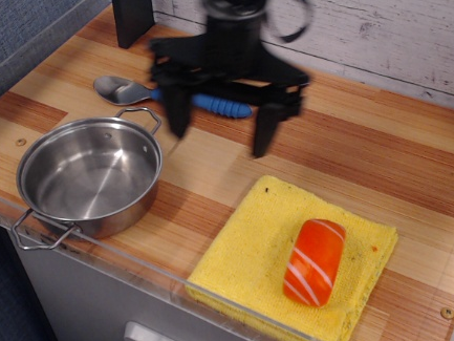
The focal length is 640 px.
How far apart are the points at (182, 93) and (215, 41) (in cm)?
5.0
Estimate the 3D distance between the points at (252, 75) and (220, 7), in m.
0.050
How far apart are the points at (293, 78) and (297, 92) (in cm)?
1.2
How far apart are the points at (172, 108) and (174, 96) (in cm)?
1.1
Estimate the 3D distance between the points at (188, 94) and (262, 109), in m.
0.058
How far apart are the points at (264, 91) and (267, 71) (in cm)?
1.8
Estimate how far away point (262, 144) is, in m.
0.415
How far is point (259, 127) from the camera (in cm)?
40.4
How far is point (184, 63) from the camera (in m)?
0.406
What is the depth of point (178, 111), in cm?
41.2
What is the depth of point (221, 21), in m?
0.358
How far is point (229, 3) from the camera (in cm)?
34.9
